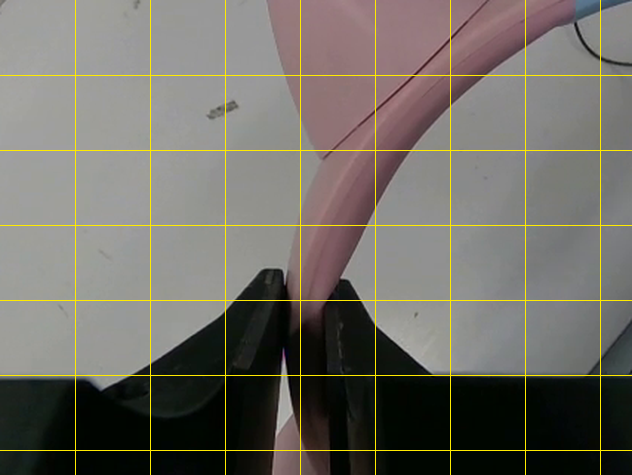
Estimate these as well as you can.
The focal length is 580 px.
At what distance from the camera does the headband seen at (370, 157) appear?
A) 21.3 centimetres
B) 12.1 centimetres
B)
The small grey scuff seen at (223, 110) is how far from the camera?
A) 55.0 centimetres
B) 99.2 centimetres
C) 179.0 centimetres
A)
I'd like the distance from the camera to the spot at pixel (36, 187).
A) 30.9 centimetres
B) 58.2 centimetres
B)
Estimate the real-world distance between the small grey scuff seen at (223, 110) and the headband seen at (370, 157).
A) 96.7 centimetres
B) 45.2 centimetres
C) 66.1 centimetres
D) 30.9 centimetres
B)
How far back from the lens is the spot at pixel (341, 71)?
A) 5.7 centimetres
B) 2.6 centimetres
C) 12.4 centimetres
C)
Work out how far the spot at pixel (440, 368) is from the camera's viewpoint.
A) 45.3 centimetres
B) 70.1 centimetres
A)
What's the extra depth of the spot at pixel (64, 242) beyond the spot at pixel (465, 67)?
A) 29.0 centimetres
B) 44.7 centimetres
B)
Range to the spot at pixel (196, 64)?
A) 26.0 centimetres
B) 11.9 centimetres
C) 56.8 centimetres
C)
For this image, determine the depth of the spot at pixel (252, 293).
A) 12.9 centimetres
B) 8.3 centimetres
A)
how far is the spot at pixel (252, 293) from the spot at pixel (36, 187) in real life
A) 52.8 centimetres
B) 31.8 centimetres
A)
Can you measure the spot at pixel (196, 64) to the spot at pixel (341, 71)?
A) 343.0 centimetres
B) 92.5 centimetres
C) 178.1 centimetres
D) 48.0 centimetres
D)
